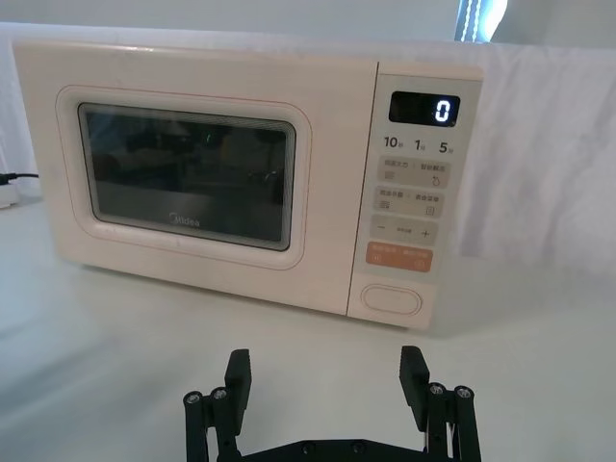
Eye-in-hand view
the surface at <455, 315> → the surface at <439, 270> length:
0.11 meters
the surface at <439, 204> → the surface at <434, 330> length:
0.15 meters
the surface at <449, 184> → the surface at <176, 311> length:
0.29 meters
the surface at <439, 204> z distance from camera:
0.32 meters
